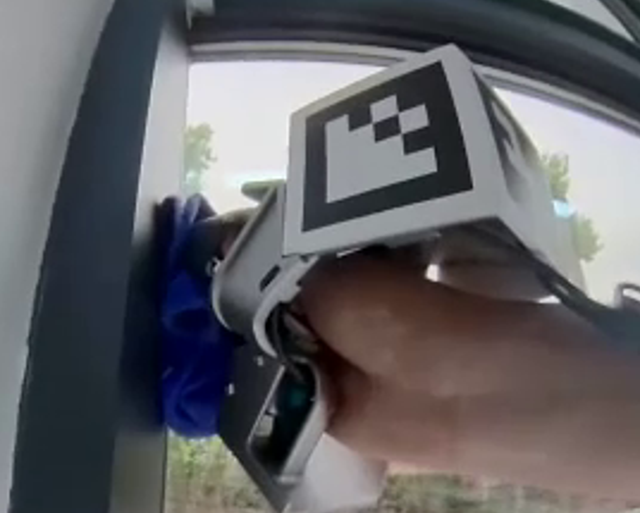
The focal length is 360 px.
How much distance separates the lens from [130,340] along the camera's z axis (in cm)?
12.8

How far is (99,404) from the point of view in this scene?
10.5 cm

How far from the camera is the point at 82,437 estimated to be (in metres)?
0.097

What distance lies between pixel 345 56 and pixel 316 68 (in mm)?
36

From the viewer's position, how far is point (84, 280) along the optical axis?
5.05 inches

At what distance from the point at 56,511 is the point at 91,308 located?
0.082 m

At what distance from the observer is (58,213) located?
0.142 m

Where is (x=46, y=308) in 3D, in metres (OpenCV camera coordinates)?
(-0.109, 0.017, 0.118)

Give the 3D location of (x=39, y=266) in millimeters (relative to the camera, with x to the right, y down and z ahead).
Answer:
(-119, -2, 126)

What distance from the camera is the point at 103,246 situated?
13.8 centimetres

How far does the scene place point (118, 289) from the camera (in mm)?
129

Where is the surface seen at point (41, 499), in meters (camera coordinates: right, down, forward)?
(-0.093, 0.085, 0.081)

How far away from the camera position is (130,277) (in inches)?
5.32

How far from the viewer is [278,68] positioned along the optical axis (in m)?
0.436
